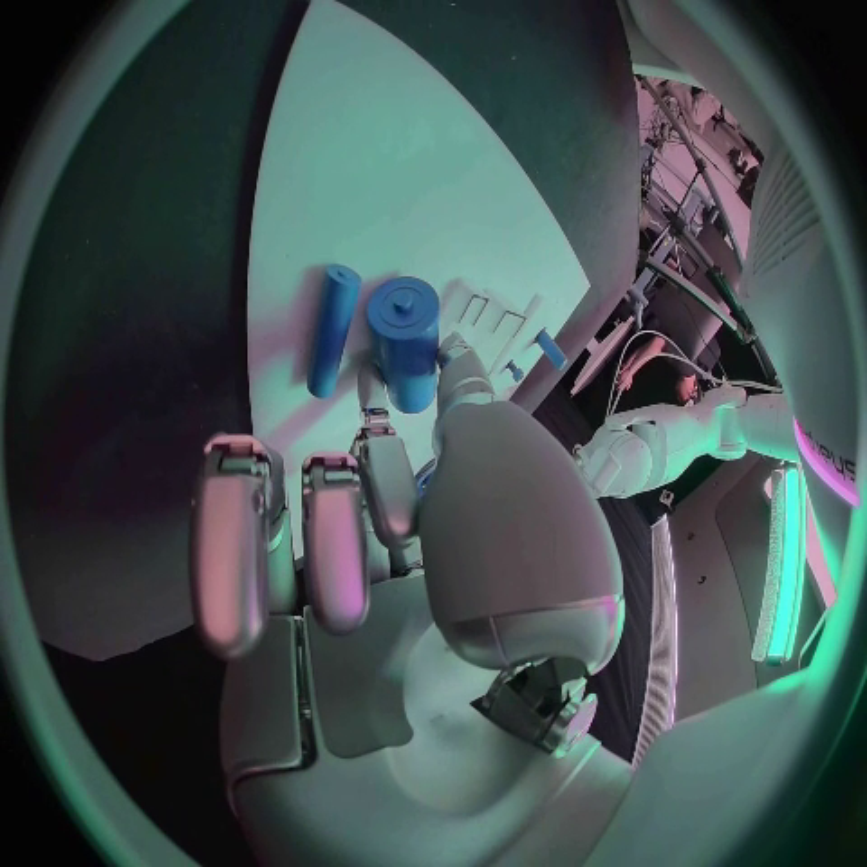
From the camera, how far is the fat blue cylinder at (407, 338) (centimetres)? 10.2 cm.
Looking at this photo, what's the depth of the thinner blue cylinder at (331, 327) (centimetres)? 9.1 cm.
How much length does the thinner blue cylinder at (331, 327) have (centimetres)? 5.1 cm.
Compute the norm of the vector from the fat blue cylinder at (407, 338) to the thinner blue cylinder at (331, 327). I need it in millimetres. 32 mm.
